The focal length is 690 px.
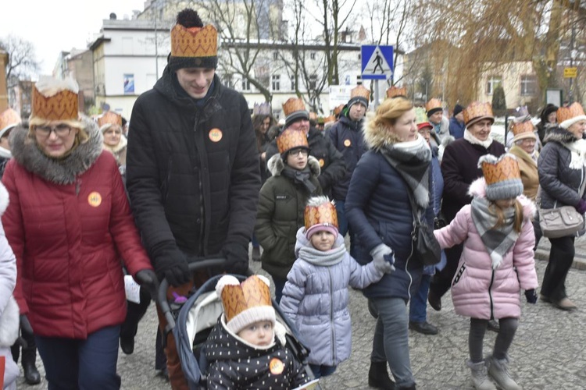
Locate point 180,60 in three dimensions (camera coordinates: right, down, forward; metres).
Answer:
(-0.58, -0.70, 3.60)

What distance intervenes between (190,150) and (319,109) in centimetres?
3617

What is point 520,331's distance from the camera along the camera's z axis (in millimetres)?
6262

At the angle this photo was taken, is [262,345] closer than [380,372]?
Yes

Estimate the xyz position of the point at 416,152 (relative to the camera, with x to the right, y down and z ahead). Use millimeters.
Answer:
(792, -272, 4441)

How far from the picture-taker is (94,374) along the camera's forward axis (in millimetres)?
3422

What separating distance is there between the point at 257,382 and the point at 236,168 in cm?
130

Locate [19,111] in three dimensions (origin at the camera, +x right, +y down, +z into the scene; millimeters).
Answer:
(-2844, -872, 7211)

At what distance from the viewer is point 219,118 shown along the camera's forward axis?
3771mm

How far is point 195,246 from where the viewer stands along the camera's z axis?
12.8ft

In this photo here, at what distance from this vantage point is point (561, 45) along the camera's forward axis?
2166 centimetres

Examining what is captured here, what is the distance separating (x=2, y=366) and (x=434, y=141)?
5.72m

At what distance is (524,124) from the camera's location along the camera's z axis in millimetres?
6953

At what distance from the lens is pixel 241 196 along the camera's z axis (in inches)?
154

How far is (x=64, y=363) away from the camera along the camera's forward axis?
3.64 metres

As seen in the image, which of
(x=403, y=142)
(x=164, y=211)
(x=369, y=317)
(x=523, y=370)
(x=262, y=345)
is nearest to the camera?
(x=262, y=345)

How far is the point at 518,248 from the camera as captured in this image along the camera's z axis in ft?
16.0

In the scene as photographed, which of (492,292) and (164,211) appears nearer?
(164,211)

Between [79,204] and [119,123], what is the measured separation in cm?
424

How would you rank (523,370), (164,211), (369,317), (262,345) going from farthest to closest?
(369,317) → (523,370) → (164,211) → (262,345)

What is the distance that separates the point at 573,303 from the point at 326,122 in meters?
11.7

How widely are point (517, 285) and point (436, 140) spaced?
3.45 m

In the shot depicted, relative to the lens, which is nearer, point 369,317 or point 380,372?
point 380,372
